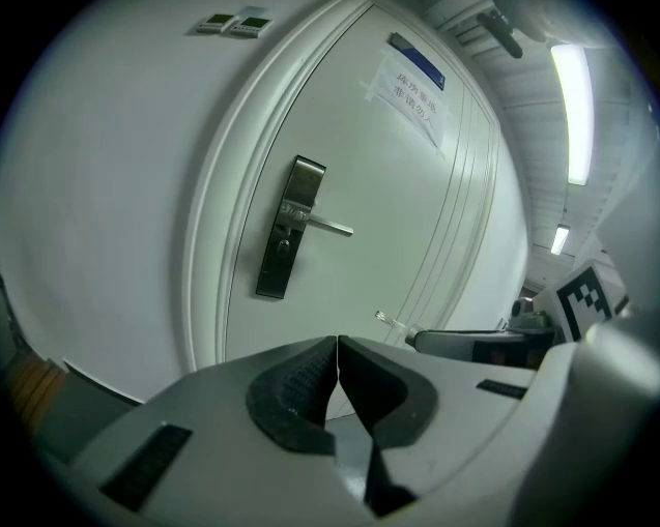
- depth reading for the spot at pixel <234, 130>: 22.0 cm
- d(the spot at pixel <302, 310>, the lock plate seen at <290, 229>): 21.7 cm
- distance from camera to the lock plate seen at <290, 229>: 33.1 cm
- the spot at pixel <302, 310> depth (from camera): 41.1 cm
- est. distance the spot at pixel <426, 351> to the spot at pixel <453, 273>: 69.4 cm
